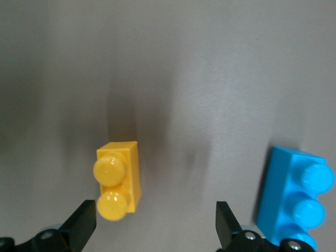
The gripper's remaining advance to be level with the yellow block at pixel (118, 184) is 1 centimetre.
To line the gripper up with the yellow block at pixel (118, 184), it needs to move 3 centimetres to the left.
